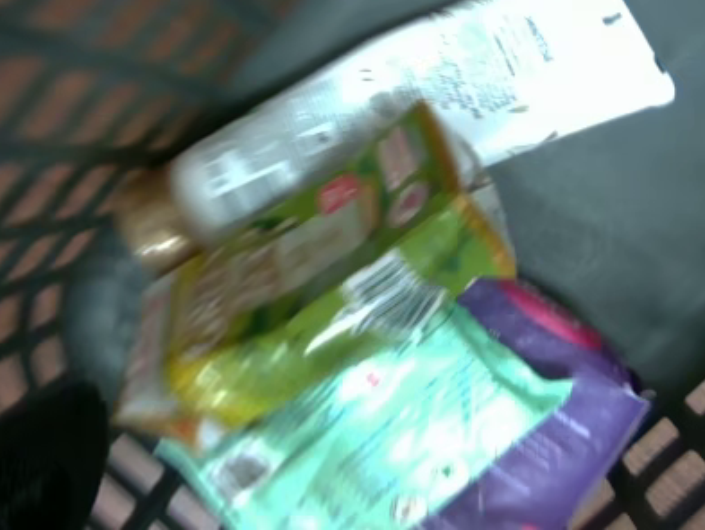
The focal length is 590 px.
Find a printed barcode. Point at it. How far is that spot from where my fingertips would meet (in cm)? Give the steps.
Where the fingertips would meet: pixel (396, 415), depth ~ 9.5 cm
Printed barcode: pixel (393, 299), depth ~ 16.6 cm
Ahead = object depth - fingertip depth = 16.6 - 9.5 = 7.1 cm
Right of the fingertips ~ -0.2 cm
Down from the fingertips ~ -0.8 cm
Distance = sqrt(ahead**2 + right**2 + down**2) = sqrt(7.1**2 + (-0.2)**2 + (-0.8)**2) = 7.1 cm
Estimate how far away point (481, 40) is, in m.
0.22
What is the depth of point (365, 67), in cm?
22.1
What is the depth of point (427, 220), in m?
0.16
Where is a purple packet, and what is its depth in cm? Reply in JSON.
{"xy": [526, 494], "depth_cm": 20.7}
